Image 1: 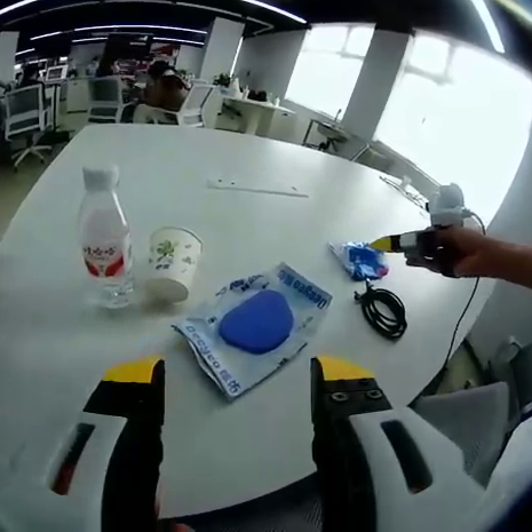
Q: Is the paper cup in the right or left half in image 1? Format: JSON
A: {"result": "left"}
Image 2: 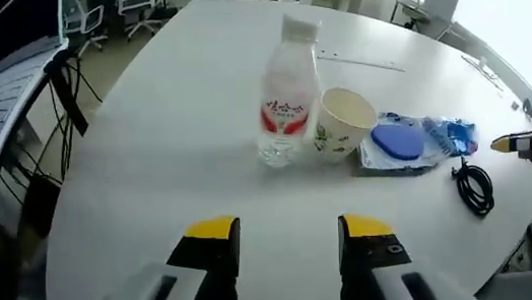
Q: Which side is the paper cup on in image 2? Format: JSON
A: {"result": "right"}
